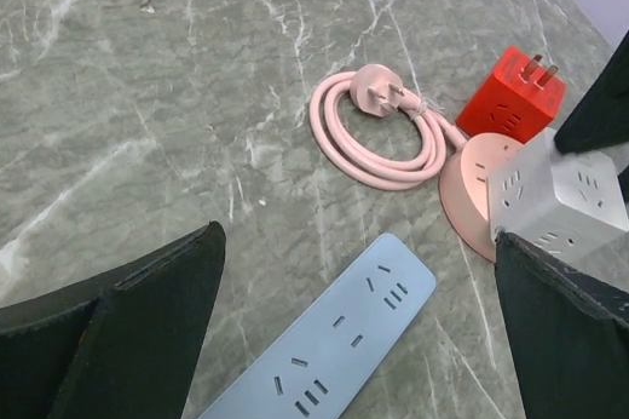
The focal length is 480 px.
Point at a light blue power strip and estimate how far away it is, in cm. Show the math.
Position in the image: (316, 365)
Opposite edges: (272, 344), (341, 413)
Span in the image = √((341 − 272)² + (413 − 344)²) = 98 px
Real span ≈ 4.3 cm
Distance = focal length × real span ÷ span in the image = 480 × 4.3 ÷ 98 = 21.1 cm
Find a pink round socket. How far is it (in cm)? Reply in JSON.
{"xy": [469, 185], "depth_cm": 32.2}
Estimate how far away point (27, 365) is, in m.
0.067
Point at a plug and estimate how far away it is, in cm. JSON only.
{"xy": [509, 97], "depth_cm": 36.1}
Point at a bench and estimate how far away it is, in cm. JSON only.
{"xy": [138, 73], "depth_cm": 28.5}
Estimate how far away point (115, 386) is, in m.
0.090
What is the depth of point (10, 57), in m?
0.253
